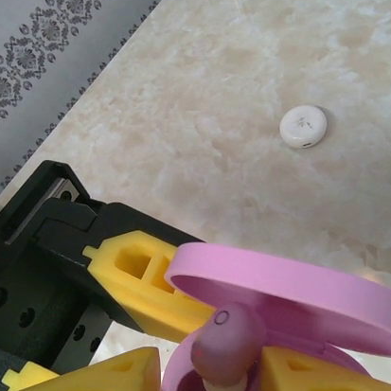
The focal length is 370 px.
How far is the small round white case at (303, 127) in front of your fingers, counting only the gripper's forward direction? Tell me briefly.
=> It's 32.8 cm.
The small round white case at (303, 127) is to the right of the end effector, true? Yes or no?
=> yes
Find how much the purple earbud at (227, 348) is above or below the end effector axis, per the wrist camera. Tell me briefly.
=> Moving 0.9 cm up aligns it.
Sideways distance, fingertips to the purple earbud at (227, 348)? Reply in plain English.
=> 0.4 cm to the right to line up with the purple earbud at (227, 348).
